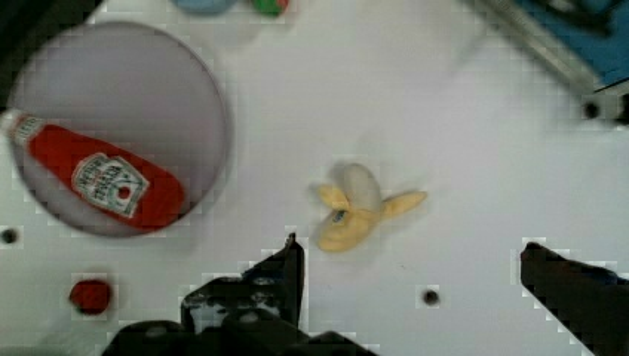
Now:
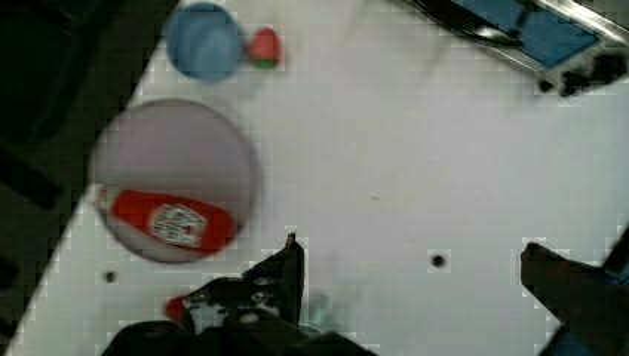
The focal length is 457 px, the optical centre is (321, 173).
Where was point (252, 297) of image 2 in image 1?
on the gripper
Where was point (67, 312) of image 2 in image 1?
out of view
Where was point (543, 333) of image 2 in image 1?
out of view
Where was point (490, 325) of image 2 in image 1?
out of view
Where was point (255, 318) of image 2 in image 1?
on the gripper
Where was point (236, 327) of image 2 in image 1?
on the gripper
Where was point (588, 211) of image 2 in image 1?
out of view
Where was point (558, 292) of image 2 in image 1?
on the gripper
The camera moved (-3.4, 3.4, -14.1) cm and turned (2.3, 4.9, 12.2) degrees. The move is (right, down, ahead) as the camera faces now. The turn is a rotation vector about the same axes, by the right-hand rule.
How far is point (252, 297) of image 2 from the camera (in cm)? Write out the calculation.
In image 1: it moves with the camera, so can't triangulate
Depth by eye ≈ 11.5 cm
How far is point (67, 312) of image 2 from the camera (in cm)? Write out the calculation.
In image 1: out of view, so can't triangulate
Depth by eye ≈ 61.3 cm
